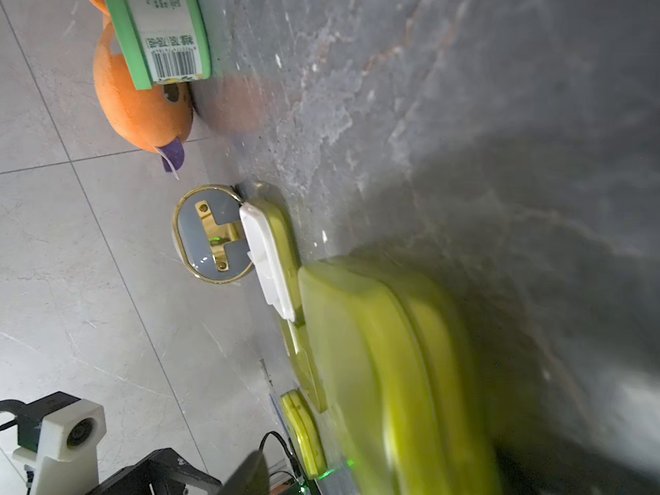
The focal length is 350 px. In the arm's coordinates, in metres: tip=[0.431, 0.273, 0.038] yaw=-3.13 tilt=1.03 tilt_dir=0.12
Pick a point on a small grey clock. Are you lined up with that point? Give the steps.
Small grey clock: pixel (208, 235)
Where the gripper would land if lowered vertically: (460, 418)
Offset right in the picture ≈ -0.260 m
Offset up in the picture ≈ -0.046 m, after correcting for the viewing angle (in raw pixels, the point is above the landing spot)
Picture right, in the arm's axes = (cos(yaw), sin(yaw)) = (cos(-3.13), sin(-3.13)) = (-1.000, -0.012)
Picture up, in the arm's axes = (-sin(yaw), cos(yaw)) = (0.012, -1.000)
Move = offset right · picture right + offset up · picture up = -0.260 · (-1.000, -0.012) + (-0.046) · (0.012, -1.000) = (0.259, 0.049) m
Target = tip + move = (0.431, 0.273) + (0.259, 0.049) = (0.690, 0.322) m
Length of the move = √(0.259² + 0.049²) = 0.264 m
Lined up (within 0.02 m)? 0.264 ≥ 0.02, so no
